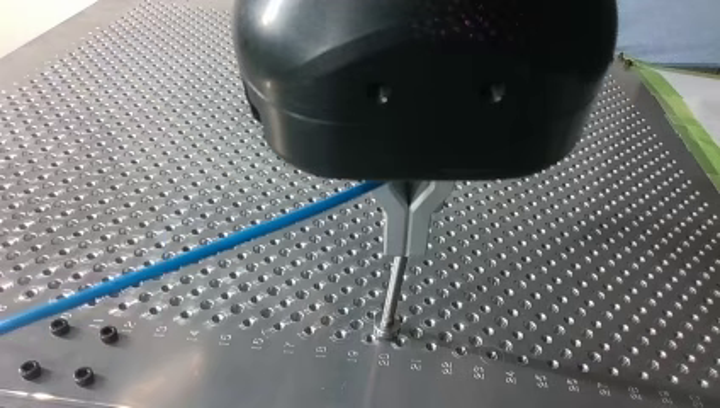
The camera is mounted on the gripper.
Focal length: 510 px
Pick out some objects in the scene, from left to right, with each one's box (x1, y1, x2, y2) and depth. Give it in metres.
- black cylindrical cap: [19, 360, 42, 381]; 0.286 m
- black cylindrical cap: [49, 318, 71, 337]; 0.310 m
- black cylindrical cap: [73, 367, 95, 388]; 0.290 m
- black cylindrical cap: [100, 325, 119, 343]; 0.312 m

